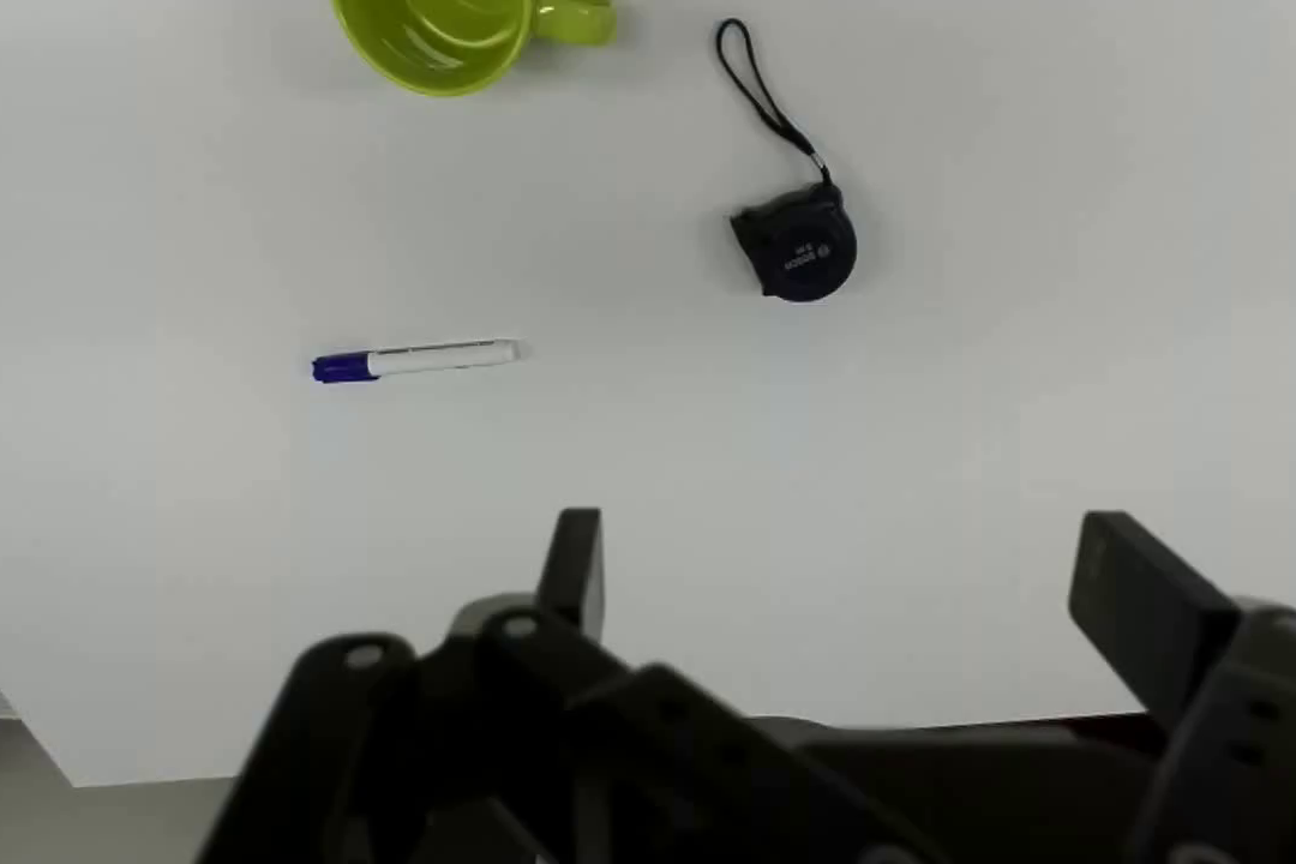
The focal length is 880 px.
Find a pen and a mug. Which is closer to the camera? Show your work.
Pen: pixel (367, 364), depth ≈ 57.9 cm
Mug: pixel (442, 46), depth ≈ 45.2 cm
Depths: 45.2 < 57.9
Answer: mug
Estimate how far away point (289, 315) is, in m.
0.561
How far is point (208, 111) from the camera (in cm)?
49.3
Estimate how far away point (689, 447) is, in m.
0.620
